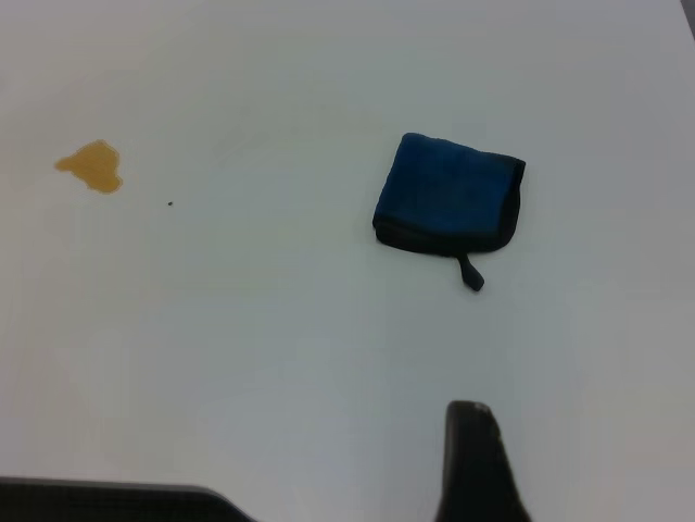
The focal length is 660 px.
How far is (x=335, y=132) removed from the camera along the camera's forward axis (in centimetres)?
62.9

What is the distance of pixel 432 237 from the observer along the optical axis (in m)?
0.552

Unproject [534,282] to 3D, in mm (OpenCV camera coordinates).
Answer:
(158, 13, 543)

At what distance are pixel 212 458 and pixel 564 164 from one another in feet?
1.306

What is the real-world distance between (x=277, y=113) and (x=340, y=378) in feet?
0.917

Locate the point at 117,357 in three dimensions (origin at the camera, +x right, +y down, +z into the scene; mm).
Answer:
(-171, 69, 510)

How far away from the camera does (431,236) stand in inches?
21.72

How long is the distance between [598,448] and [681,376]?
0.091m

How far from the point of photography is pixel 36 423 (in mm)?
483

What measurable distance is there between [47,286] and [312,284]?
21.5 centimetres

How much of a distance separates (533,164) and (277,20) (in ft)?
1.035

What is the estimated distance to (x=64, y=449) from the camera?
47.3 cm

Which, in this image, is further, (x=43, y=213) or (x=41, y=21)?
(x=41, y=21)

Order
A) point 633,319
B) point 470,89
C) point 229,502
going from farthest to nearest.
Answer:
point 470,89 > point 633,319 > point 229,502

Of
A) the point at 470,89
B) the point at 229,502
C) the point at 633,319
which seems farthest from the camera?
the point at 470,89

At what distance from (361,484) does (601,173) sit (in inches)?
13.90

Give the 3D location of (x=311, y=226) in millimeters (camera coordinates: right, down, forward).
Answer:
(-26, -35, 573)

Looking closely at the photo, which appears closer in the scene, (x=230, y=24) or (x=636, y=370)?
(x=636, y=370)

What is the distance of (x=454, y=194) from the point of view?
56.9cm

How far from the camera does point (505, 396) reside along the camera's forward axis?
49.3cm

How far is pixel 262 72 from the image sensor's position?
2.200ft

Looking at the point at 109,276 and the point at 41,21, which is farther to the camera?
the point at 41,21

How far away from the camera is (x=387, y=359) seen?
508 mm
